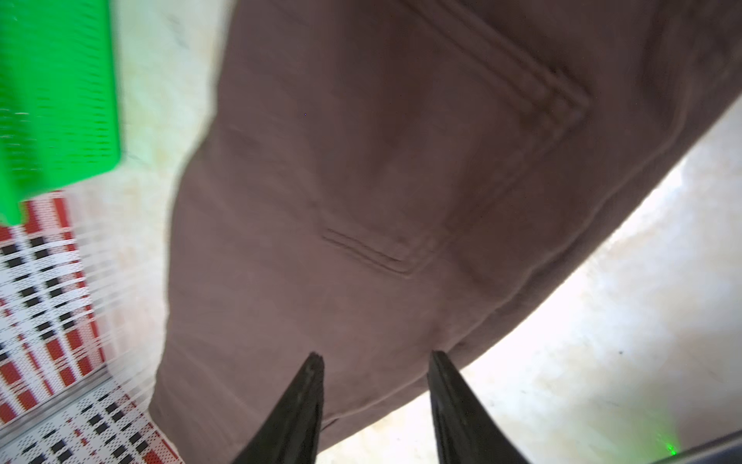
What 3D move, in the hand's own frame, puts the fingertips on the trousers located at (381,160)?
Right: 0.004 m; up: 0.057 m; forward: 0.074 m.

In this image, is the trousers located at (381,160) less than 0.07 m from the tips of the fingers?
Nope.

